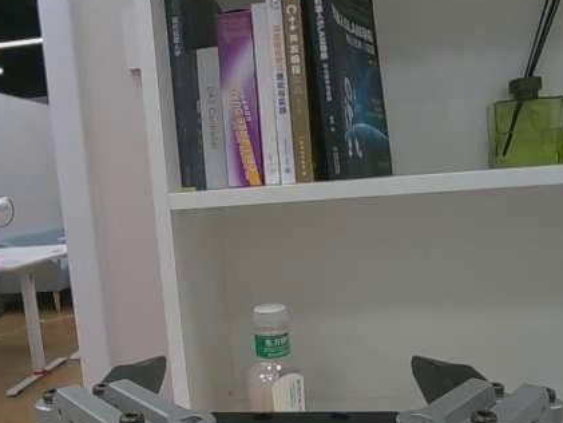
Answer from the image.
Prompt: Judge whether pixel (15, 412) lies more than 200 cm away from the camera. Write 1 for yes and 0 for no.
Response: 1

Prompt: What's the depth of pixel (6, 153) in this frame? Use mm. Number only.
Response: 5252

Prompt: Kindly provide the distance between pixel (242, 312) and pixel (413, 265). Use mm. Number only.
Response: 270

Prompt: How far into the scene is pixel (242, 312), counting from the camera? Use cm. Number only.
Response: 81.9

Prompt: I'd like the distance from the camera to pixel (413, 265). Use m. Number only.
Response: 0.786

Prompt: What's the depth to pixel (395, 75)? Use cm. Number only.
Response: 76.7

